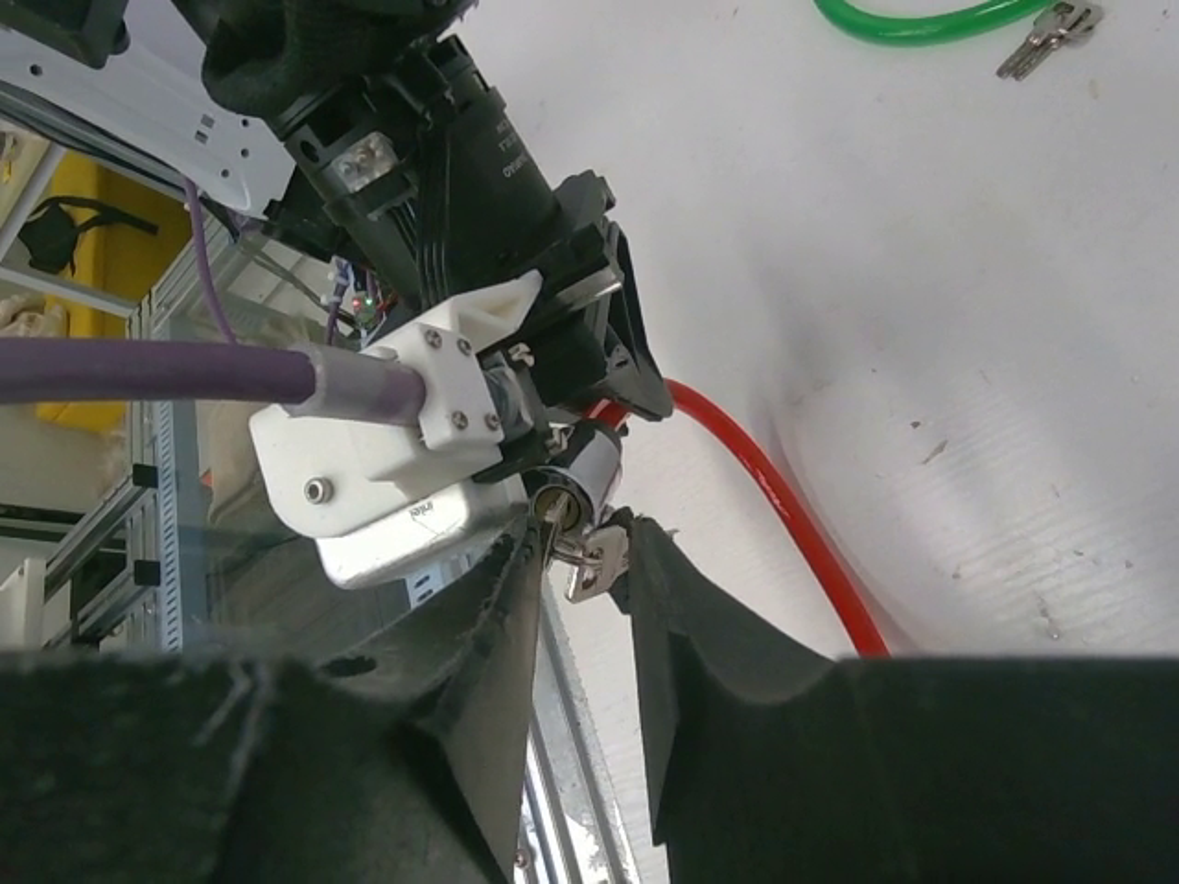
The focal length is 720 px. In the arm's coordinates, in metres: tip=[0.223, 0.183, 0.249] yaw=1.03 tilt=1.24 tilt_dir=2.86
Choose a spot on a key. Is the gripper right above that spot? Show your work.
Key: at (590, 549)
Where the gripper would land: (585, 531)
Offset right in the picture: about -0.006 m
Offset up in the picture: about -0.002 m
Picture right, in the arm's axes = (cos(yaw), sin(yaw)) = (cos(1.03), sin(1.03)) = (0.515, 0.857)
Picture up, in the arm's axes = (-sin(yaw), cos(yaw)) = (-0.857, 0.515)
Move = offset right * picture right + offset up * picture up = -0.006 * (0.515, 0.857) + (-0.002) * (-0.857, 0.515) = (-0.001, -0.006) m
New position = tip + move = (0.223, 0.183) + (-0.001, -0.006) = (0.222, 0.177) m
Distance to move = sqrt((-0.001)^2 + (-0.006)^2) = 0.006 m
Lined up (within 0.02 m)? 0.006 < 0.02, so yes
